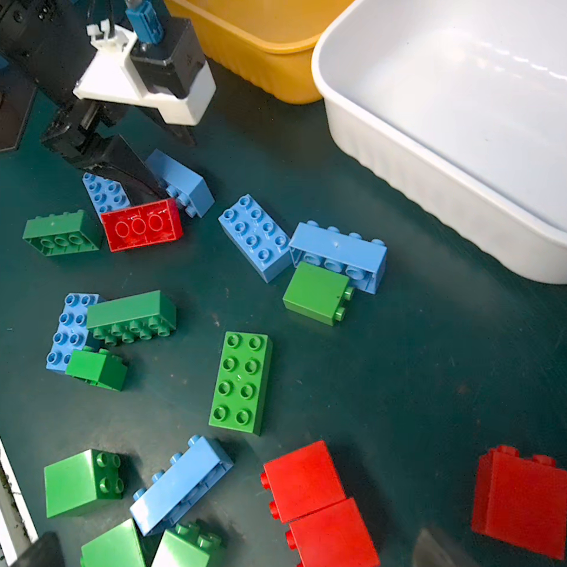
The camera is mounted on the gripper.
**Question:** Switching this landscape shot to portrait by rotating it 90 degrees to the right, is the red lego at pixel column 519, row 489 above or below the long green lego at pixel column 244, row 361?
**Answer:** below

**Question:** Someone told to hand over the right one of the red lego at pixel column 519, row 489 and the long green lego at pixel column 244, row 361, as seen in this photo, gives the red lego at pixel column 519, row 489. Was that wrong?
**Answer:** no

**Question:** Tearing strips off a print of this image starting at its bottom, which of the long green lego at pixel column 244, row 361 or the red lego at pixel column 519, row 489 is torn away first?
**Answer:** the red lego

